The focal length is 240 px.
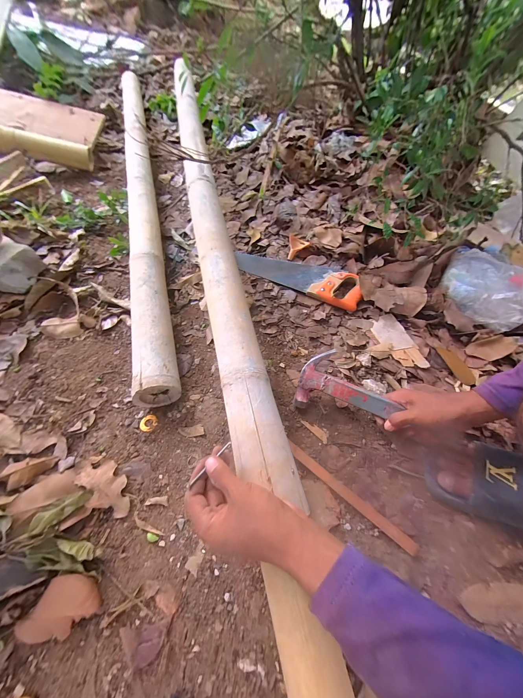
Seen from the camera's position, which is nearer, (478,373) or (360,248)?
(478,373)

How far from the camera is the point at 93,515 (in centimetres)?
38.1

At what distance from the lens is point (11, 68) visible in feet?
3.225

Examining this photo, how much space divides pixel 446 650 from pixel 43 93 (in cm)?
168.0

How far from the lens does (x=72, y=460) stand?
0.418 metres

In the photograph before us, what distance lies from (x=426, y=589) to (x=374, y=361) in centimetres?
36.6

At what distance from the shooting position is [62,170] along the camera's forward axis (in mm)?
903

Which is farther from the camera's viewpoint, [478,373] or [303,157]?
[303,157]

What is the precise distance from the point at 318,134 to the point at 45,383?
1.078 m

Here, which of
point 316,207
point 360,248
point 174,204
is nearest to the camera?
point 360,248

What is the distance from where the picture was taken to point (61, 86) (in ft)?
3.326

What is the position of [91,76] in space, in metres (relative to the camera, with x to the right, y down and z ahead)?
(-0.786, -1.254, 1.119)

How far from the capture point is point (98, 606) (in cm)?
32.6

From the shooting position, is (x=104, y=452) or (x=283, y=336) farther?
(x=283, y=336)

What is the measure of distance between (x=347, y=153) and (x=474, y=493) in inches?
38.78

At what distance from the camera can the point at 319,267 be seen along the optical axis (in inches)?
25.31

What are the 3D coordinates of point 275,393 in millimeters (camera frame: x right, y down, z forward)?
(30, 92, 500)

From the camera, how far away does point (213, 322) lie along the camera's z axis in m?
0.449

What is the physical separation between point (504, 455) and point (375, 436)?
0.660 feet

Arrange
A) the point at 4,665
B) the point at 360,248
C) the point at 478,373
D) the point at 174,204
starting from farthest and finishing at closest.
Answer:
the point at 174,204, the point at 360,248, the point at 478,373, the point at 4,665

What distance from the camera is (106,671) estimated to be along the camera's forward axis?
0.303m

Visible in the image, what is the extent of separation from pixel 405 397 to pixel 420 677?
1.029 ft

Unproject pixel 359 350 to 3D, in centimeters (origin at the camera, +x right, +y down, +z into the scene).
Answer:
(21.9, 0.4, 54.3)
